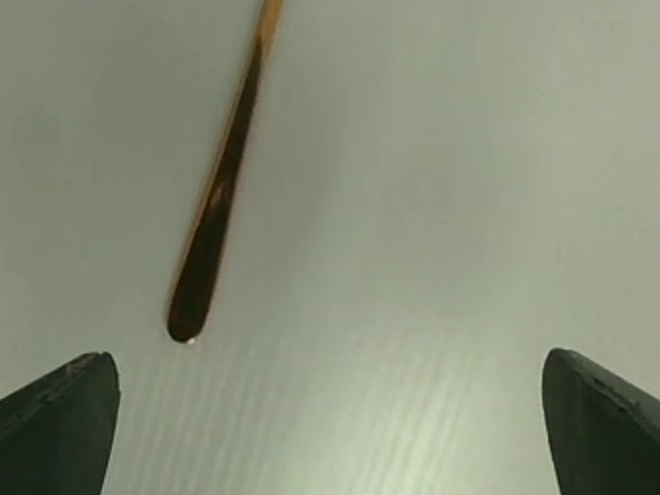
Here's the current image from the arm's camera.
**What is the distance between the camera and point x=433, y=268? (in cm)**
22.5 cm.

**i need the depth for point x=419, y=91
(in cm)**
21.9 cm.

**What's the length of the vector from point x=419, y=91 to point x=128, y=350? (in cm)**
10.9 cm.

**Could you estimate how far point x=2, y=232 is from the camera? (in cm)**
20.0 cm.

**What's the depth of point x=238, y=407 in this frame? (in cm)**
21.7 cm.

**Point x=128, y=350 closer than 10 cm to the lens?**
No.

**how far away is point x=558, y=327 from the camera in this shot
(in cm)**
23.4 cm.

